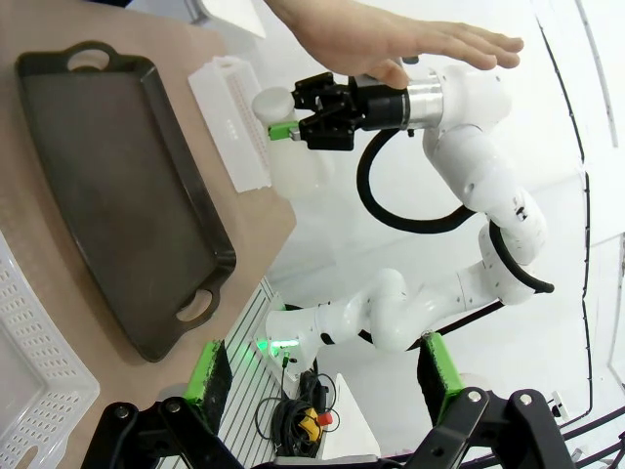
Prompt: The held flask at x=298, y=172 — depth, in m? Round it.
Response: 0.49

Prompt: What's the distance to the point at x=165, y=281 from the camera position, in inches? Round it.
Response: 18

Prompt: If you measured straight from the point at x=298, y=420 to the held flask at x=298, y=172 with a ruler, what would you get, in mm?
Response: 784

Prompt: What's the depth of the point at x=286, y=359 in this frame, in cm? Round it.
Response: 97

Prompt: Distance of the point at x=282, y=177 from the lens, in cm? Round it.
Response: 50

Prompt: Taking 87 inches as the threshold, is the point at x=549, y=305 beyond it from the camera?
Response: nope

